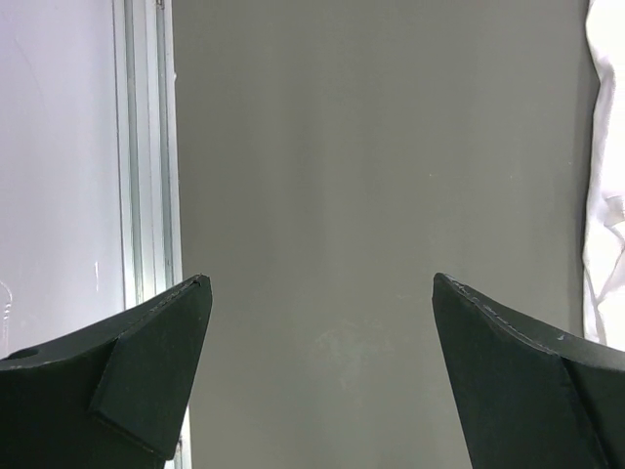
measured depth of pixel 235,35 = 35 centimetres
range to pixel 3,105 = 23 centimetres
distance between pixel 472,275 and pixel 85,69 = 40 centimetres
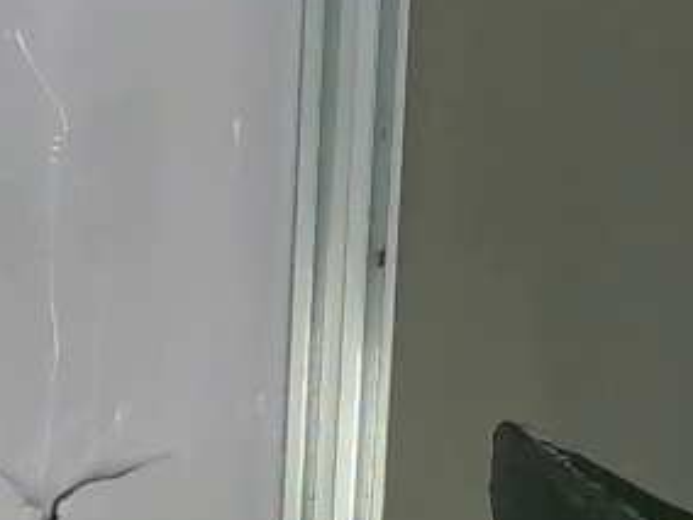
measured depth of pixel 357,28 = 42 centimetres
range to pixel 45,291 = 31 centimetres
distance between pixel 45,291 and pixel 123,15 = 10 centimetres
